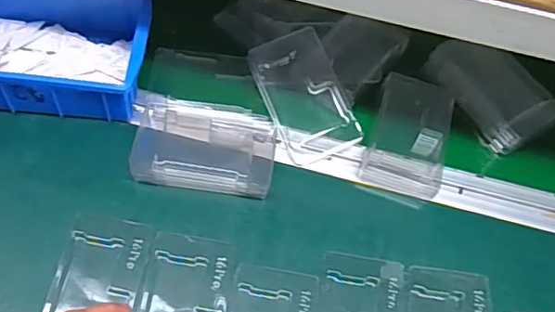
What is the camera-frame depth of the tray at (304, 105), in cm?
55.5
